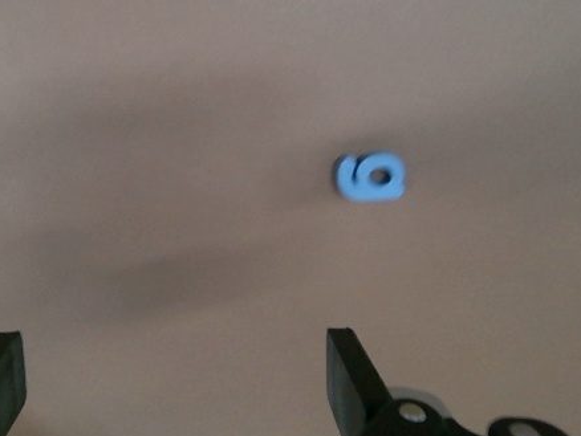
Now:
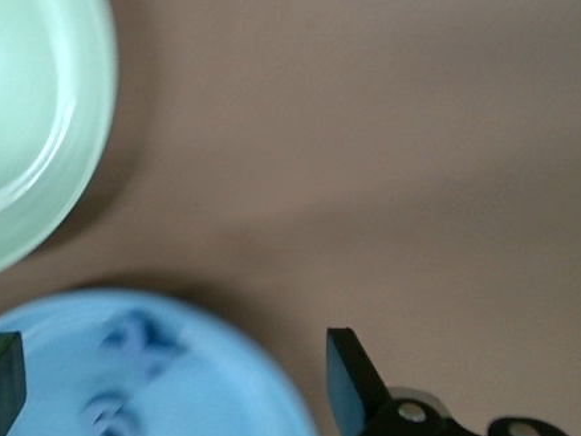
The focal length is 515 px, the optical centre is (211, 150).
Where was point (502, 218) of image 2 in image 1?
[183, 403]
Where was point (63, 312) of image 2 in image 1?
out of view
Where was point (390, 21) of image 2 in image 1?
[73, 272]
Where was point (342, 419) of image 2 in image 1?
on the gripper
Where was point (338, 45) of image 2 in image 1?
[37, 289]
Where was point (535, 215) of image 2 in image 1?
[208, 401]
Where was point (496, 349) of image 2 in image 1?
out of view
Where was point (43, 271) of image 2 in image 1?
out of view
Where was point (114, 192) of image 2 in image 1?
out of view
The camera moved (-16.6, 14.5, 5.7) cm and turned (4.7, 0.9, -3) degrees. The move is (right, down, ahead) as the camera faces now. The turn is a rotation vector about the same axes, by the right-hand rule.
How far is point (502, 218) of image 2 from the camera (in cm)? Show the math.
Match in image 1: (183, 403)
Lens distortion: small
Corrected for the turn = (183, 403) rotated by (-4.7, -0.9, 3) degrees = (158, 456)
Shift in x = 158 - 502 = -344 px
Pixels from centre = 158 - 211 = -53 px
Depth = (focal length · move right - pixels from centre · move ahead) / shift = (515 · (-16.6) - (-53) · 5.7) / (-344) = (-8549 - (-302.1)) / (-344) = -8246.9 / (-344) = 24.0 cm
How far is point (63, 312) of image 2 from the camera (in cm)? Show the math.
Match in image 1: out of view, so can't triangulate
Depth by eye ≈ 24.6 cm
